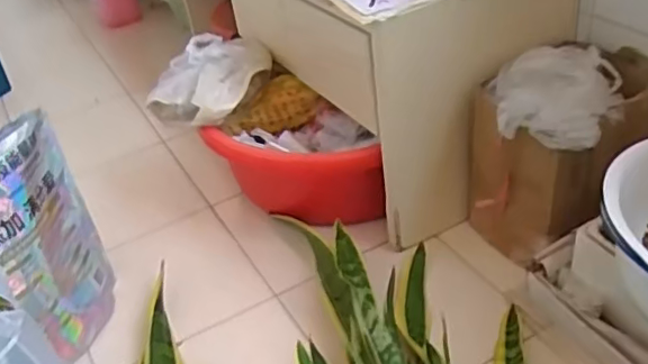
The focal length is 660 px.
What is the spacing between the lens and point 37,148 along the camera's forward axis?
0.974m

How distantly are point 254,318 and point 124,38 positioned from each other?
1.353 meters

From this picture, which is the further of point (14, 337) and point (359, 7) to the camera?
point (359, 7)

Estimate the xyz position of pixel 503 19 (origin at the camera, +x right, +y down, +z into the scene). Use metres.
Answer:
(0.276, -0.250, 1.012)

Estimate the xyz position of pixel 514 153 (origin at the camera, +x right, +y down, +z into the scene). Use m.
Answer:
(0.278, -0.042, 0.959)

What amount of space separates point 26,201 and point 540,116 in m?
0.727

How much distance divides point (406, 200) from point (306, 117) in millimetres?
263

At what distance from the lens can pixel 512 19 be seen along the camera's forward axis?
1.017 metres

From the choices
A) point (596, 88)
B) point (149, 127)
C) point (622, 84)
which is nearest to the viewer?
point (596, 88)

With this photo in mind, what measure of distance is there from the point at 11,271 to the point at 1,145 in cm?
17.5

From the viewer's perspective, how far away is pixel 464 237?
1152 millimetres

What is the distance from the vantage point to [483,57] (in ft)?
3.372

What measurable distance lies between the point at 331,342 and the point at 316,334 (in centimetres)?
3.0

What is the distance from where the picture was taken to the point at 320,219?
120.1 cm

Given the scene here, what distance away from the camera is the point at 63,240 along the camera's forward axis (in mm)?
1028

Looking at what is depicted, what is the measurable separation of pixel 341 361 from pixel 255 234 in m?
0.359

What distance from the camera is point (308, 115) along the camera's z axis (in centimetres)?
123.6

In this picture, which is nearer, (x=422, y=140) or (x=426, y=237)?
(x=422, y=140)

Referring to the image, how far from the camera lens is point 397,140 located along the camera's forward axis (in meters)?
1.040

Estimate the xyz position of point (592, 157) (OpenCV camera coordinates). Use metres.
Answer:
(0.390, -0.035, 0.956)

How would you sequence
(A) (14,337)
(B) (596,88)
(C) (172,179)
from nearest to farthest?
(A) (14,337) < (B) (596,88) < (C) (172,179)

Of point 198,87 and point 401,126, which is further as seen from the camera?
point 198,87

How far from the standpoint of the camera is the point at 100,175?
1.394 metres
